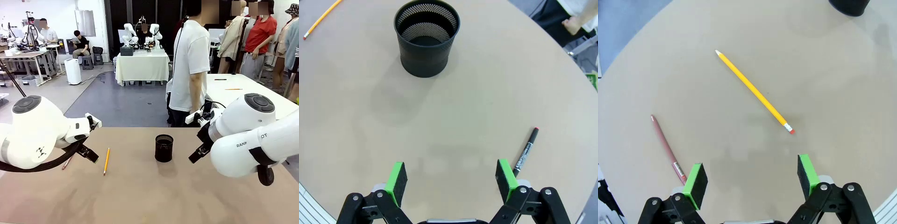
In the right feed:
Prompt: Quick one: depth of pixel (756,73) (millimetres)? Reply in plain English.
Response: As far as I can tell, pixel (756,73) is 262 millimetres from the camera.

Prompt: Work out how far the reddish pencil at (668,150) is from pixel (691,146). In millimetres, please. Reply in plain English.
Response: Measured in 3D, the distance from the reddish pencil at (668,150) to pixel (691,146) is 47 millimetres.

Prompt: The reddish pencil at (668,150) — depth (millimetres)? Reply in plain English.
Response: The reddish pencil at (668,150) lies at roughly 272 millimetres from the camera.

